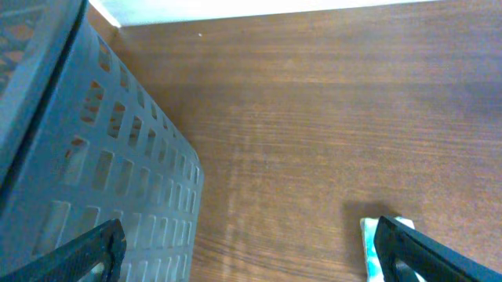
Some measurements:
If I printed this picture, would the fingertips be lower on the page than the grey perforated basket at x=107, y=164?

yes

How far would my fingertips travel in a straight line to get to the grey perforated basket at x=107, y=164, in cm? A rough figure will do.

12

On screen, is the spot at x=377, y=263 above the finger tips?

no

